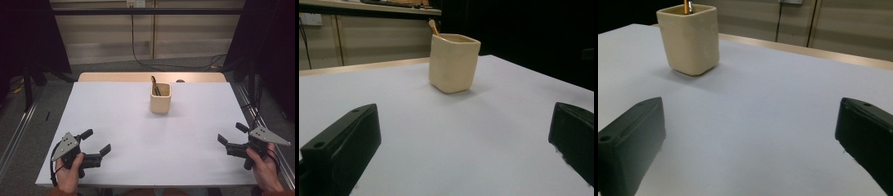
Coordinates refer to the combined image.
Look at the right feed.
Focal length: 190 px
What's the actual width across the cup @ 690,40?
around 97 mm
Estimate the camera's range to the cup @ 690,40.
around 305 mm
